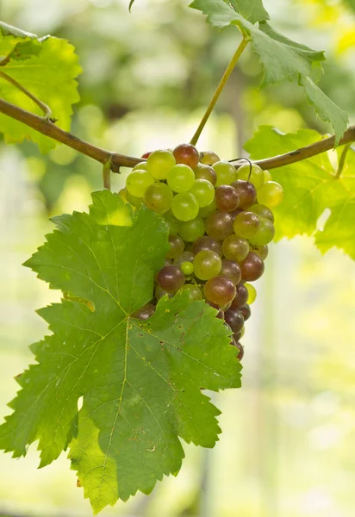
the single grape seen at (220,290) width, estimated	0.9 in.
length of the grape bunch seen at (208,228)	6.2 in.
